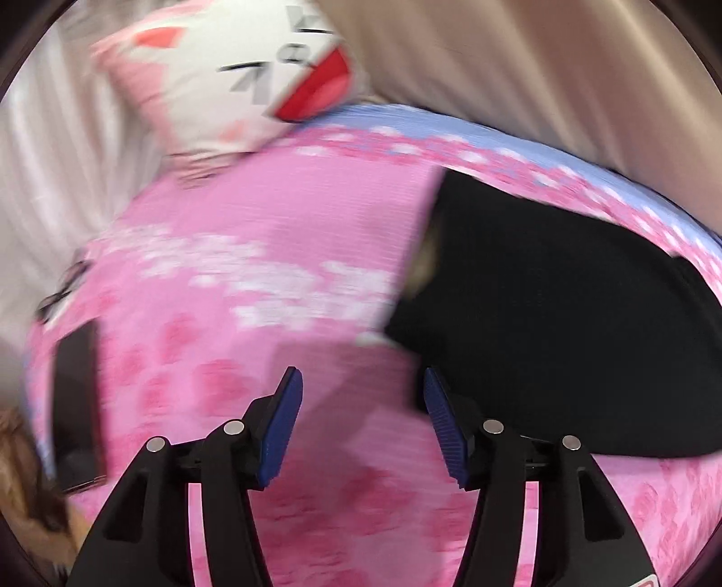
**Question:** distance from camera to the spot at (277,509), in m?
**Answer:** It's 0.104 metres away.

**Question:** distance camera the spot at (463,100)
I need it in m.
**Answer:** 0.357 metres from the camera.

**Question:** Distance of the spot at (126,304) from camera < 0.09 metres?
**Answer:** Nope.

**Question:** I wonder if the spot at (513,116) is further away from the camera than the spot at (228,98).
**Answer:** Yep.

**Question:** Give me the range from the camera to the spot at (141,209). I need it in m.
**Answer:** Estimated at 0.295 metres.

**Question:** So how far is the spot at (141,209) from the spot at (285,470), in m?
**Answer:** I get 0.399 metres.

**Question:** What depth would a depth sensor at the camera report for the spot at (285,470), in m?
**Answer:** 0.117 metres or so.

